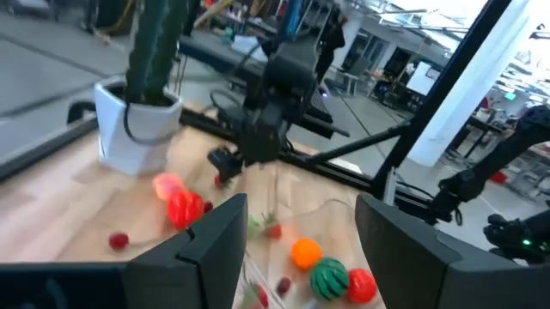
Lateral offset, tool tip to the cherry at (119, 239)? Roughly is fine. 20 cm to the left
Along the line the hand is pointing, how far ahead of the fingertips does the cherry at (119, 239) lie? Roughly is fine. approximately 19 cm
Is it an upward or downward move in the gripper's image to point at the cherry at (119, 239)? down
